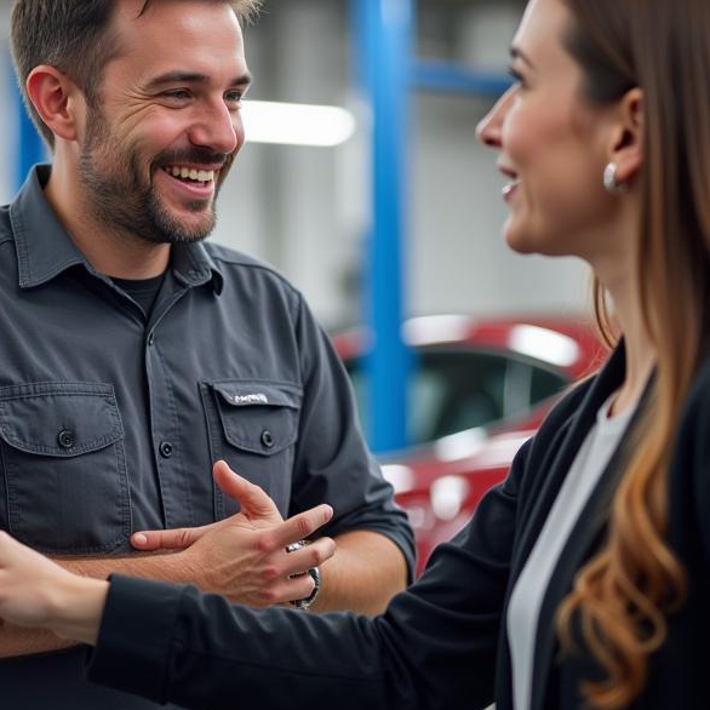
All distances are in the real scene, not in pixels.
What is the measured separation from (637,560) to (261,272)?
1185mm

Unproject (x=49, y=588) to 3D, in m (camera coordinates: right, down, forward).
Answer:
(-0.30, 0.23, 1.71)

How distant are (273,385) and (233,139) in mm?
329

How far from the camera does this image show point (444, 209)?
1796cm

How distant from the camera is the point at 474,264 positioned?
715 inches

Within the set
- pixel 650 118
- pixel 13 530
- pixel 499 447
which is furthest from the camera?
pixel 499 447

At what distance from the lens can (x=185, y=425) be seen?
7.38 feet

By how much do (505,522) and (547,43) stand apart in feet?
1.66

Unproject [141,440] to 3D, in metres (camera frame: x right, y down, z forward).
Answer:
(-0.27, 0.11, 2.21)

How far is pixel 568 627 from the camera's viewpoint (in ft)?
4.68

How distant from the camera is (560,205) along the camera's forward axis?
1.56 metres

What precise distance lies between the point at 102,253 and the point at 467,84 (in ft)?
31.0

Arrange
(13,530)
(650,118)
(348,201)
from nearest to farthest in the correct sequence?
1. (650,118)
2. (13,530)
3. (348,201)

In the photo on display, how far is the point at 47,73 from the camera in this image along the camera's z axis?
235cm

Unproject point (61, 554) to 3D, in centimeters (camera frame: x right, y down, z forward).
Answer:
(-35, 24, 211)

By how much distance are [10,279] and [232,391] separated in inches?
12.5

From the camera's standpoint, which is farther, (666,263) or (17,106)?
(17,106)

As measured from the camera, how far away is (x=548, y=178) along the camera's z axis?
1552 mm

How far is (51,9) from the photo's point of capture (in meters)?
2.33

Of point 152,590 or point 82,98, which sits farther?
point 82,98

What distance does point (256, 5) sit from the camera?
2446 millimetres

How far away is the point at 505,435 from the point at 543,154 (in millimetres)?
3328
